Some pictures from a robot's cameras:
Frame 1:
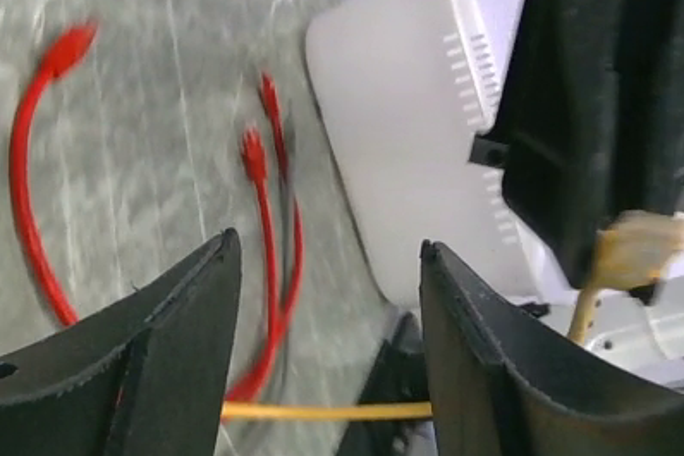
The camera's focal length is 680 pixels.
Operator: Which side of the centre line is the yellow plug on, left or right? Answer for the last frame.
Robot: Right
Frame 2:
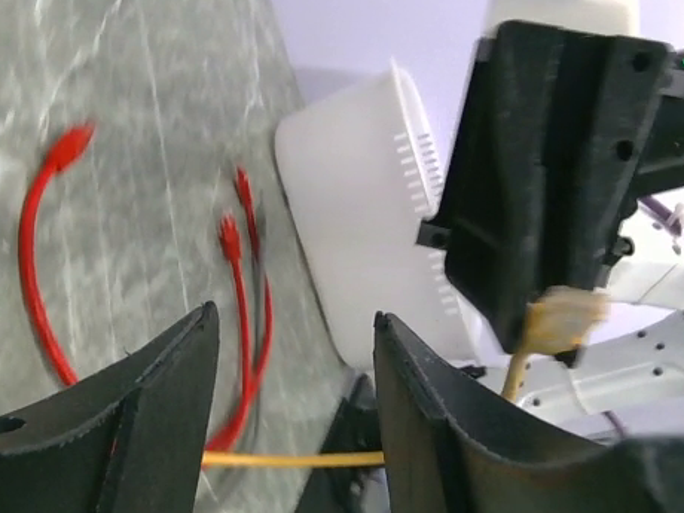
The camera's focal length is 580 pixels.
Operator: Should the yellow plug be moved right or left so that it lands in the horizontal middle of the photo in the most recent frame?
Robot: Left
